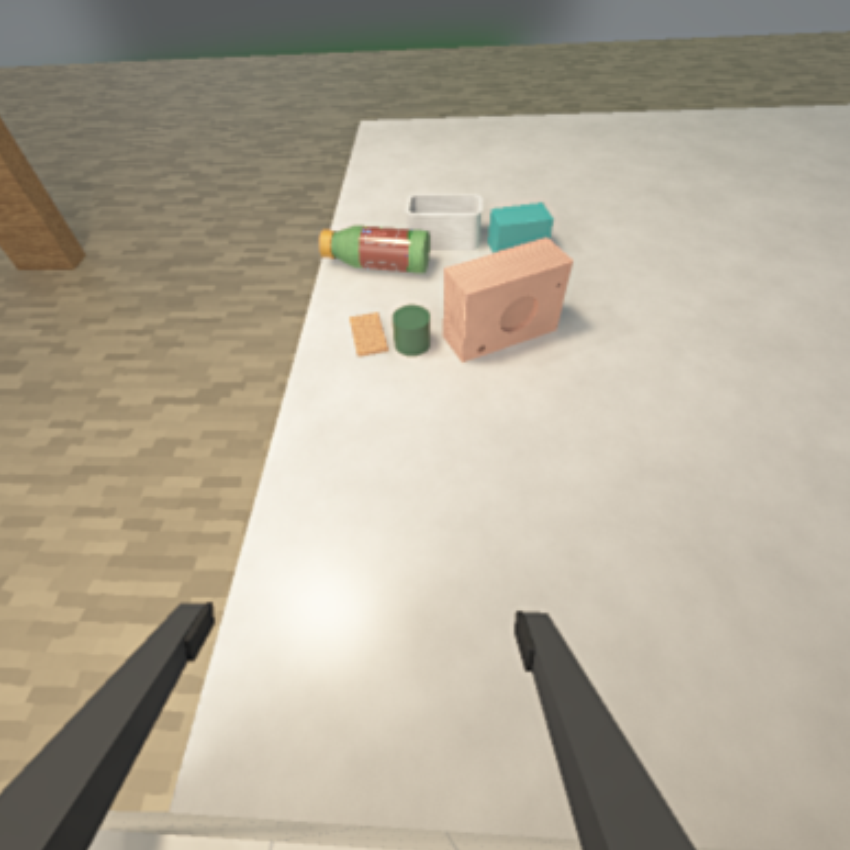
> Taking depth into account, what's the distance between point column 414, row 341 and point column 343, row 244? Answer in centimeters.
16 centimeters
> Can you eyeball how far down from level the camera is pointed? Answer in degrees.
52°
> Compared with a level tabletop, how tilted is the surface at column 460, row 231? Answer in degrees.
90°
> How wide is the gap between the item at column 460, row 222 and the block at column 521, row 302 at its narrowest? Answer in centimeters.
12 centimeters
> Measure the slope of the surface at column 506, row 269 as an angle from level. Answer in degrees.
2°
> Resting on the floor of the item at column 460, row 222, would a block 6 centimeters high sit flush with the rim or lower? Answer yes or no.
No
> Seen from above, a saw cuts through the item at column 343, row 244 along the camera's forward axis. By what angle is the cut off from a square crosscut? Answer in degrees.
11°
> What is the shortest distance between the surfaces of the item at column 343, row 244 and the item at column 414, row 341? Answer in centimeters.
8 centimeters
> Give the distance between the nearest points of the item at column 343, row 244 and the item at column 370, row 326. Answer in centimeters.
7 centimeters
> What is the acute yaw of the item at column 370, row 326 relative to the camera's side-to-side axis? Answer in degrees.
77°
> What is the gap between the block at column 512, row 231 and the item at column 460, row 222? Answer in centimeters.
1 centimeter
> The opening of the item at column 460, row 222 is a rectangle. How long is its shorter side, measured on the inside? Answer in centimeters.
4 centimeters
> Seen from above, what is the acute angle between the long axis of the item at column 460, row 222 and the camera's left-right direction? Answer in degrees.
4°
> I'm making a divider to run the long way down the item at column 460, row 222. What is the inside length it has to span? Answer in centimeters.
8 centimeters
